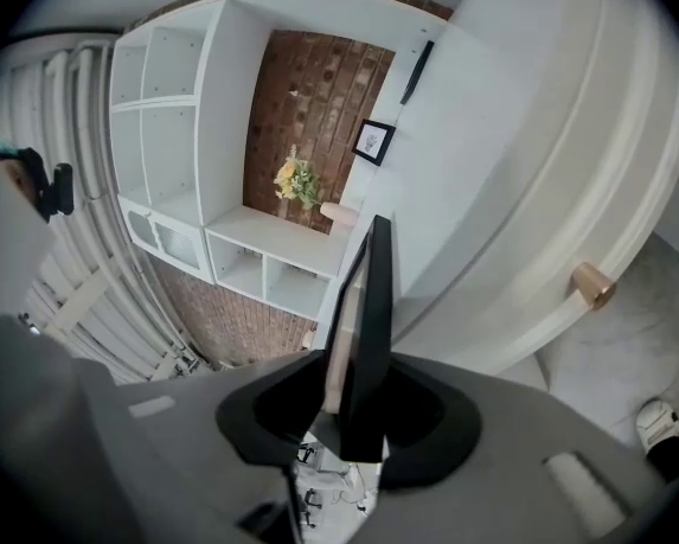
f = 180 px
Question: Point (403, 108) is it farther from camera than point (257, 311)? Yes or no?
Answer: no

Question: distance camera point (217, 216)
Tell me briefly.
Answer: From where the picture was taken, point (217, 216) is about 57.9cm away.

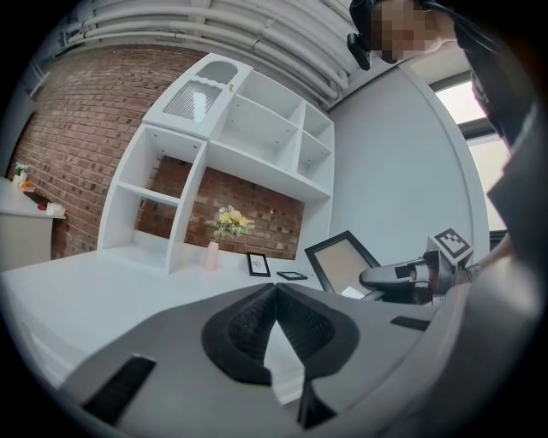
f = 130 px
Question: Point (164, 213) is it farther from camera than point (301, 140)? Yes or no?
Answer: no

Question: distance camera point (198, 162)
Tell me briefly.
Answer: From where the picture was taken, point (198, 162) is about 40.1cm away.

